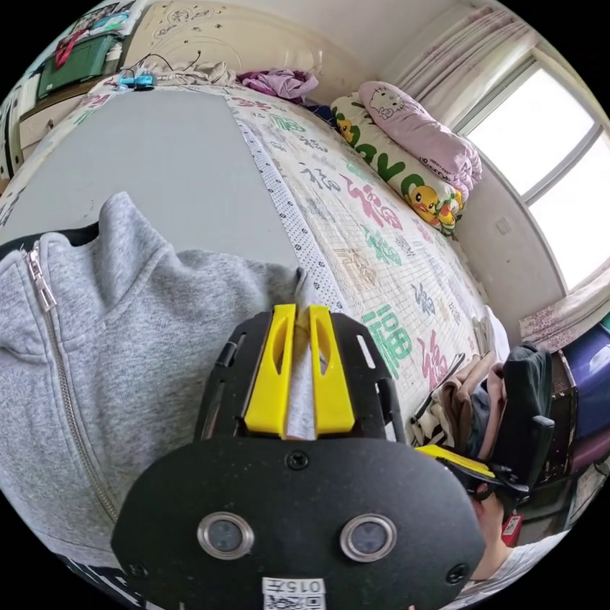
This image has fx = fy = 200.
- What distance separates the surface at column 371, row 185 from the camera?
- 25.4 inches.
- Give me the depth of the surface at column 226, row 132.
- 14.2 inches.
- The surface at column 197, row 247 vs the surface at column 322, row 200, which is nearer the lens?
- The surface at column 197, row 247.
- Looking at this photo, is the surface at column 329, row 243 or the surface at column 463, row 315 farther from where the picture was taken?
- The surface at column 463, row 315.
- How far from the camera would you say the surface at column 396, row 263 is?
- 16.8 inches.
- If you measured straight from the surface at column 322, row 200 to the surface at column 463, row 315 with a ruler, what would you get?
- 23.0 inches.
